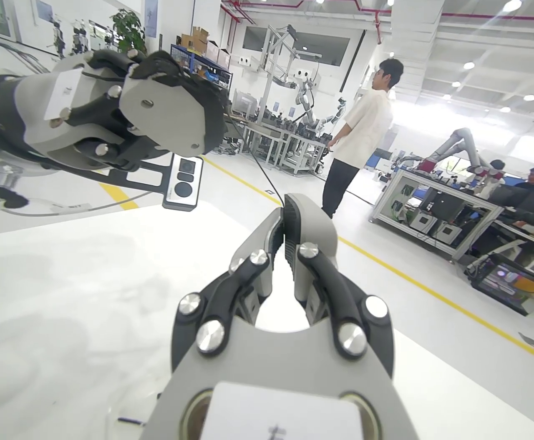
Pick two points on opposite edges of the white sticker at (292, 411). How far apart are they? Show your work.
Physical span: about 3.4 cm
Endpoints: (208, 411), (358, 411)
Span in pixels = 358 - 208 = 150 px
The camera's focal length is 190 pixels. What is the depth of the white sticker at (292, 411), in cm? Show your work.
Depth = focal length * physical span / span in pixels = 190 * 3.4 / 150 = 4.3 cm
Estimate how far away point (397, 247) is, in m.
2.49
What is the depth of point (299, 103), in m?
3.50
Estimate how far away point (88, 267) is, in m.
0.31
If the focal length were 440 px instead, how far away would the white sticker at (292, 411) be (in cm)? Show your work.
Depth = focal length * physical span / span in pixels = 440 * 3.4 / 150 = 10.0 cm
